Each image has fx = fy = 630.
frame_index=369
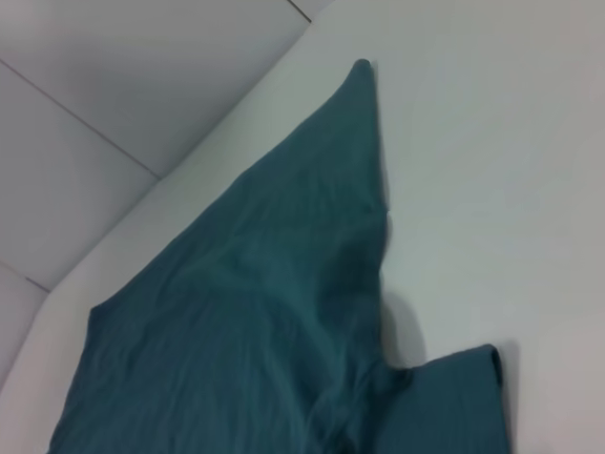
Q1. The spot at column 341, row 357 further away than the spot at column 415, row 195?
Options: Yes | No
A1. No

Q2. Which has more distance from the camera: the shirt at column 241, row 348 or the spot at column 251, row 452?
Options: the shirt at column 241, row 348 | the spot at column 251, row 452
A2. the shirt at column 241, row 348

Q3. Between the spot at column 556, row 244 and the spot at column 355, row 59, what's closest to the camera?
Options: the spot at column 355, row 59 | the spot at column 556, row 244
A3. the spot at column 556, row 244

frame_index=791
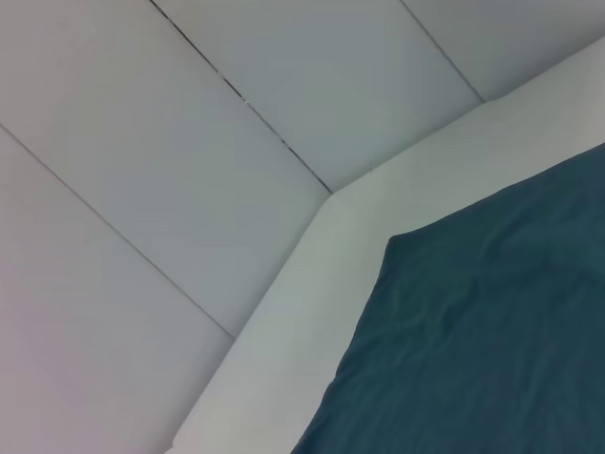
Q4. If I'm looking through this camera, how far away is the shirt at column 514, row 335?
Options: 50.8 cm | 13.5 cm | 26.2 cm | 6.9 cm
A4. 50.8 cm

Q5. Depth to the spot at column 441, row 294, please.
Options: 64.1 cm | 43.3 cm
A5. 64.1 cm

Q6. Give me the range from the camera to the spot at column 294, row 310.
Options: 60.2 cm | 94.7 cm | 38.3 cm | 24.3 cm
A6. 94.7 cm

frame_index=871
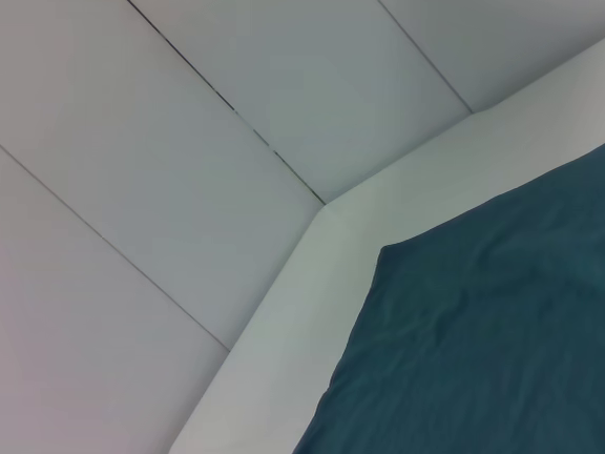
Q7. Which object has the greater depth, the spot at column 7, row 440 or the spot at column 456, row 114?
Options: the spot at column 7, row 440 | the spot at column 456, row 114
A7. the spot at column 456, row 114

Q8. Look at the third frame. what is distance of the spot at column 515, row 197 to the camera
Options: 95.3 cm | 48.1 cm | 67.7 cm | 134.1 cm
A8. 67.7 cm

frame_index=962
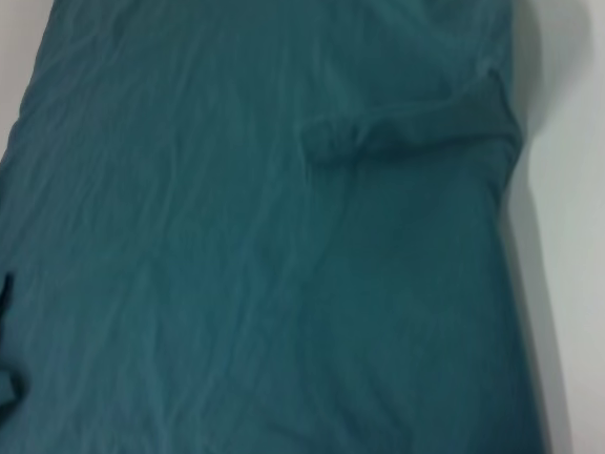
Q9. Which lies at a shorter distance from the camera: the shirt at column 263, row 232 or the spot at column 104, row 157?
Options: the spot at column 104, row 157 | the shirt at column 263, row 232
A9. the shirt at column 263, row 232

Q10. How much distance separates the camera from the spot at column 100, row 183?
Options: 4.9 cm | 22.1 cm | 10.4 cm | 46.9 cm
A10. 46.9 cm

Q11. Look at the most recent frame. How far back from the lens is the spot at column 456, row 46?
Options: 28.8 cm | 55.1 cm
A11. 28.8 cm

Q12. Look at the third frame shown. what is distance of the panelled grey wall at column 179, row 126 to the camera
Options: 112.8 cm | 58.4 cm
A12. 112.8 cm

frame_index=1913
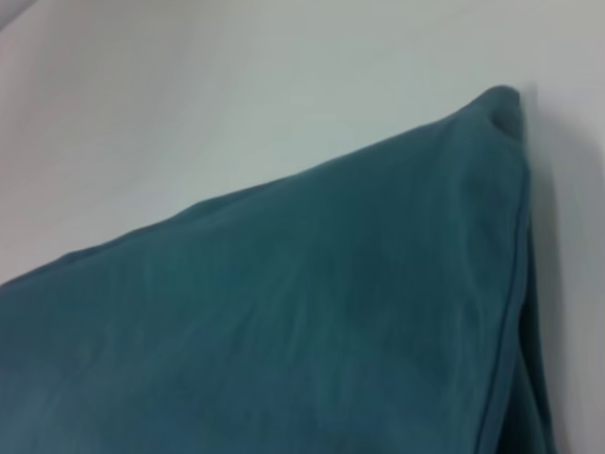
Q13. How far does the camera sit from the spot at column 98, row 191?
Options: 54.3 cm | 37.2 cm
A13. 54.3 cm

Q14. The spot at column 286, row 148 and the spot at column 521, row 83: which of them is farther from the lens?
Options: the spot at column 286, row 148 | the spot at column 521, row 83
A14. the spot at column 286, row 148

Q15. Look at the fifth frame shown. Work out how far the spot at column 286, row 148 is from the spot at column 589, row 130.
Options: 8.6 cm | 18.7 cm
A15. 18.7 cm

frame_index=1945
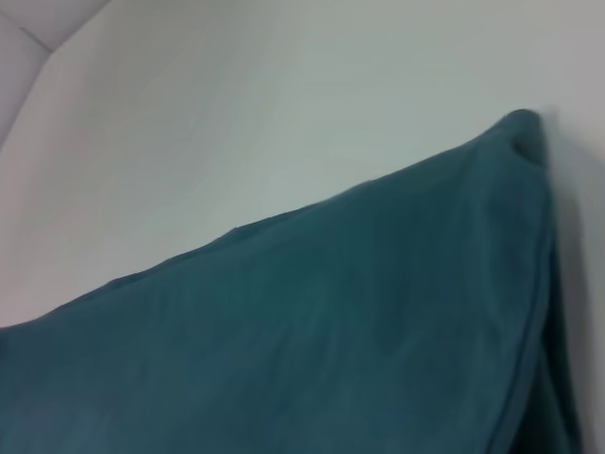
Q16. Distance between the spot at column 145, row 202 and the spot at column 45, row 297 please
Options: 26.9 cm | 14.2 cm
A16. 14.2 cm

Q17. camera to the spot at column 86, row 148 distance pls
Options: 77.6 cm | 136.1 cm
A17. 77.6 cm

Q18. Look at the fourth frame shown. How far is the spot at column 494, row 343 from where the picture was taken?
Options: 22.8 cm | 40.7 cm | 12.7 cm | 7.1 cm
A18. 22.8 cm

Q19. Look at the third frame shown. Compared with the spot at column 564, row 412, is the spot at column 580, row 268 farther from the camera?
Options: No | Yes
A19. Yes

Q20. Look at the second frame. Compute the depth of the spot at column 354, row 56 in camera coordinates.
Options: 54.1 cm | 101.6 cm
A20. 101.6 cm

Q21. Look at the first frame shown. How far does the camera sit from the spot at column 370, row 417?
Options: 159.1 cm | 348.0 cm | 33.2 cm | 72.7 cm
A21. 33.2 cm

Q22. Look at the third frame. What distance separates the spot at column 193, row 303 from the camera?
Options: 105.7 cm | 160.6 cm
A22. 105.7 cm

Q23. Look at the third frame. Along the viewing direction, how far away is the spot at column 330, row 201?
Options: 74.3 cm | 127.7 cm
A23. 127.7 cm

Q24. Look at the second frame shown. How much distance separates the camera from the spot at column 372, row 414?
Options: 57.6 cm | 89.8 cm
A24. 57.6 cm

